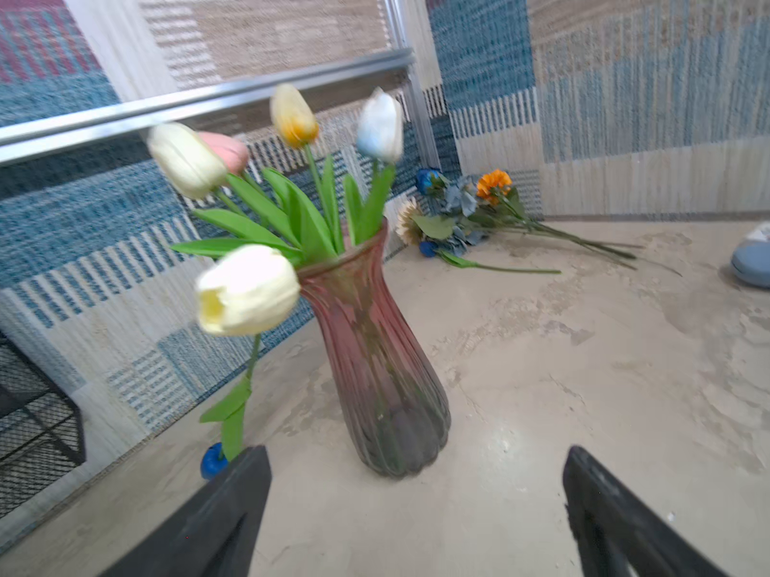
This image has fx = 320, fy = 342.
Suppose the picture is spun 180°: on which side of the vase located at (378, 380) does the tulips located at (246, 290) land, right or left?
Right.
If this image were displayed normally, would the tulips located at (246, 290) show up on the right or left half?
Left.
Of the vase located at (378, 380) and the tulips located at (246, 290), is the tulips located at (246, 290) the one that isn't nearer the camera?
No.
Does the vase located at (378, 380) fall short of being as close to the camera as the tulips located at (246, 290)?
Yes.
